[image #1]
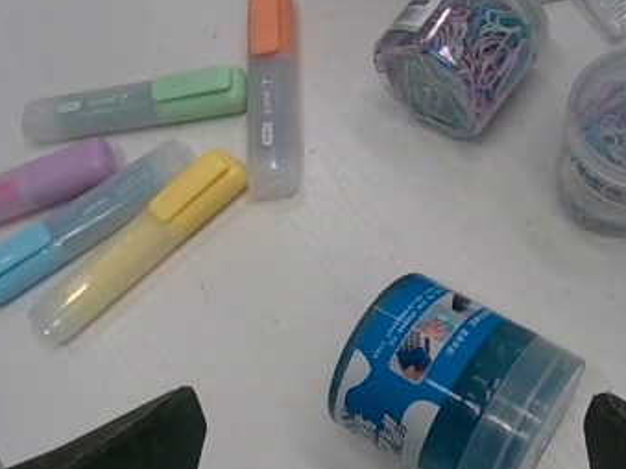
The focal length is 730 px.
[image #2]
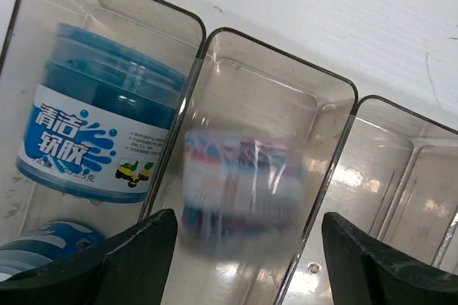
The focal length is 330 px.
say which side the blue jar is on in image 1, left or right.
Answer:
Right.
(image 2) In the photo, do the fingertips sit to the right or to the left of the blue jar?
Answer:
Right.
